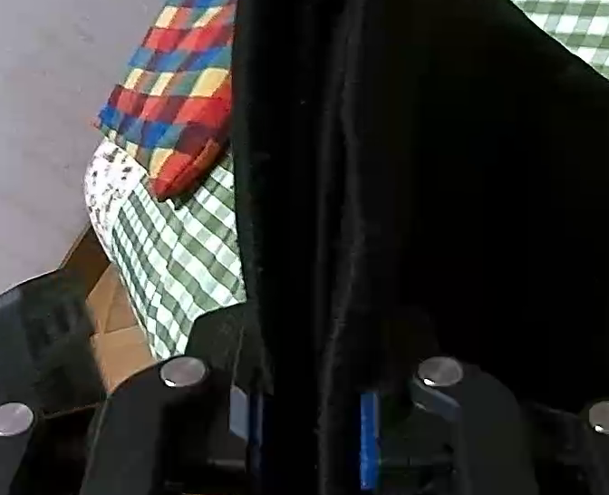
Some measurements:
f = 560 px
Operator: What depth does the camera see the spot at pixel (119, 53) at?
a) 92.4 centimeters
b) 170.4 centimeters
c) 50.1 centimeters
d) 314.2 centimeters
Robot: b
Operator: How far does the spot at pixel (232, 256) lie from the point of view of this shot?
a) 50.0 centimeters
b) 29.8 centimeters
Robot: a
Operator: Looking at this photo, what's the depth of the spot at pixel (4, 2)?
a) 556.3 centimeters
b) 140.5 centimeters
c) 70.6 centimeters
d) 279.6 centimeters
Robot: b
Operator: Is it the case that the spot at pixel (19, 412) is closer to the camera than the spot at pixel (55, 241)?
a) Yes
b) No
Robot: a
Operator: What's the z-distance of the spot at pixel (190, 0) from the camera?
a) 32.9 centimeters
b) 75.8 centimeters
c) 50.0 centimeters
Robot: b
